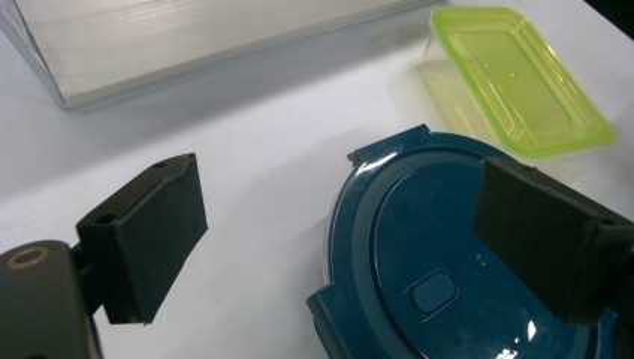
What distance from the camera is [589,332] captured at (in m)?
0.140

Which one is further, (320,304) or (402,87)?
(402,87)

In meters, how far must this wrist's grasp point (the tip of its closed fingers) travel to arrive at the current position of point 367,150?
0.065

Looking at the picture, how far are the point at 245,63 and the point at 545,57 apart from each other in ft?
0.841

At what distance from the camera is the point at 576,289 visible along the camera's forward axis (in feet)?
0.219

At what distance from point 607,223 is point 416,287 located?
0.086 m

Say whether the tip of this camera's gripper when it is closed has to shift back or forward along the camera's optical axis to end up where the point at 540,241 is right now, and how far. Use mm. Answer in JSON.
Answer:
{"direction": "back", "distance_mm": 32}

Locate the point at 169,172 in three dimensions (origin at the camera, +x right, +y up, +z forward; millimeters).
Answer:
(-38, 2, 84)

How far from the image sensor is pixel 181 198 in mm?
86

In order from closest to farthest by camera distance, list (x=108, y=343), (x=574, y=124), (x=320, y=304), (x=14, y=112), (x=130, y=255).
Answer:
(x=130, y=255)
(x=320, y=304)
(x=108, y=343)
(x=14, y=112)
(x=574, y=124)

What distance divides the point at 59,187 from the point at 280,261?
0.138m

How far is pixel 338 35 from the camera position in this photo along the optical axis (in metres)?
0.308

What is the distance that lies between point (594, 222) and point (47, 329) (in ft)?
0.312

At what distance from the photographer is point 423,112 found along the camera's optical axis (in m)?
0.288

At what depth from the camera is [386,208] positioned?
6.03 inches

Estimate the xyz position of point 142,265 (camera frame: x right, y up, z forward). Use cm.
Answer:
(-3.8, -1.9, 7.0)

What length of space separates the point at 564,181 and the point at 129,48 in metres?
0.375

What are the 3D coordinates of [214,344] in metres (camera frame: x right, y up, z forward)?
(-0.055, -0.088, 0.173)

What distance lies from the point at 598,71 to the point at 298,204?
0.413 metres

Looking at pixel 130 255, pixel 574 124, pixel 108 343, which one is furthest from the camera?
pixel 574 124

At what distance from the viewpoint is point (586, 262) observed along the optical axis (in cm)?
6.5

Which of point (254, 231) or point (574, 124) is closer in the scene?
point (254, 231)

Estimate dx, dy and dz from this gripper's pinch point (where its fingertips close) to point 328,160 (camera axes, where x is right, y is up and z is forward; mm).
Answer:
(4, 10, 135)

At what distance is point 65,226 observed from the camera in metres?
0.181

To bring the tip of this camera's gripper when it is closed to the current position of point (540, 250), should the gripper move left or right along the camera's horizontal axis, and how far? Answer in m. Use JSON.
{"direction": "right", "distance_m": 0.048}

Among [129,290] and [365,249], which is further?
[365,249]

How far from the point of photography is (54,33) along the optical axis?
22.1 cm
